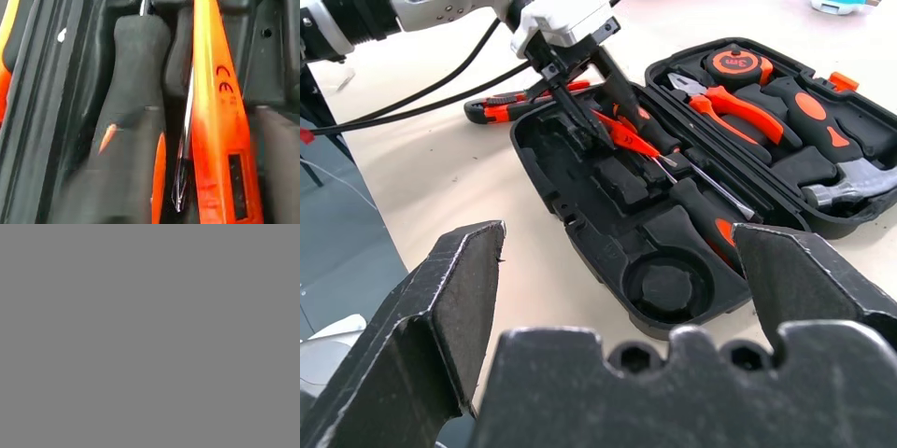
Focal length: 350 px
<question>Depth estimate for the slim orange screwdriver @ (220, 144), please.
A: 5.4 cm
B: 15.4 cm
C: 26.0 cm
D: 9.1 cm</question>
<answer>D</answer>
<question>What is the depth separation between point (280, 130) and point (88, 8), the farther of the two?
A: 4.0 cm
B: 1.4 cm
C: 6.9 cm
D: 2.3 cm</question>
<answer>A</answer>
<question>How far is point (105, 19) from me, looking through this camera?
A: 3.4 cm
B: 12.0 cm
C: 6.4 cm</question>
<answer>B</answer>
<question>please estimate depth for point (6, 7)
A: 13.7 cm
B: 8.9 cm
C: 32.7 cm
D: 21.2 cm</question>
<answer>A</answer>
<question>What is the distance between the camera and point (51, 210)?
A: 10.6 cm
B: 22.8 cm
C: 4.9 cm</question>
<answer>A</answer>
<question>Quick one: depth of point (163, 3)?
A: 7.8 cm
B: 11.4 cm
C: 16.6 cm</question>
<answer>B</answer>
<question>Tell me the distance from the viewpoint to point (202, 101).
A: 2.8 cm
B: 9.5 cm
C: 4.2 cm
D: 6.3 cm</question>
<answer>B</answer>
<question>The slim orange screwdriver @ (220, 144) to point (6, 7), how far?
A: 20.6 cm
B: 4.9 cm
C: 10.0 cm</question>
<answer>C</answer>
